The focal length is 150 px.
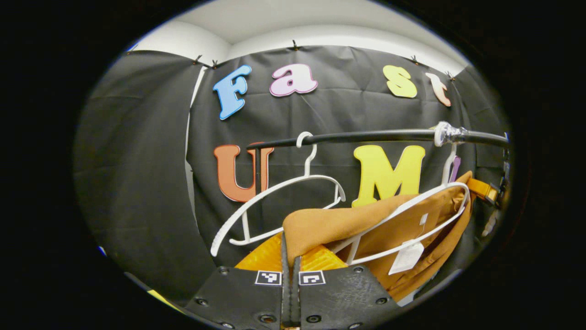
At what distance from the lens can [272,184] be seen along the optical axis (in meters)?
0.60

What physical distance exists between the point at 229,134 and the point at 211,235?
63.2cm

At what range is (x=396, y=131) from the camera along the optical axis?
14.6 cm

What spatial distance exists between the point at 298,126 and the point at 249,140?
22.5 cm

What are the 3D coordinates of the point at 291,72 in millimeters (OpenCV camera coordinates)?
(-3, -515, 553)

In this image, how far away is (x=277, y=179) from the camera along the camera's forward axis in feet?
1.94

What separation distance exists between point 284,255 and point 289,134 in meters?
0.54

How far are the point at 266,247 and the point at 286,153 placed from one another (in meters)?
0.50

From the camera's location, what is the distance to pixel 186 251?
490 millimetres

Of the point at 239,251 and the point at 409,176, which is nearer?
the point at 409,176

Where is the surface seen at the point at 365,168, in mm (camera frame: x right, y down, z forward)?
(273, 2, 503)

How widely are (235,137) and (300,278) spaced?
65.7 cm

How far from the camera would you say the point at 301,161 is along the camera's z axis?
0.57 metres

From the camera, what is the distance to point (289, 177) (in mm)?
581

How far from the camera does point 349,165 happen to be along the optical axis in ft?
1.73

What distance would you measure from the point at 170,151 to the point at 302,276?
0.76 metres

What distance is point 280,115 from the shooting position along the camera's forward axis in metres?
0.58

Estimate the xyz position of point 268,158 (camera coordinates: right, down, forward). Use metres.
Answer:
(-0.097, -0.045, 0.597)

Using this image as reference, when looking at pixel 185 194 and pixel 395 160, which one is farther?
pixel 185 194

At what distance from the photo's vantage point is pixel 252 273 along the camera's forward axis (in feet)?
0.20
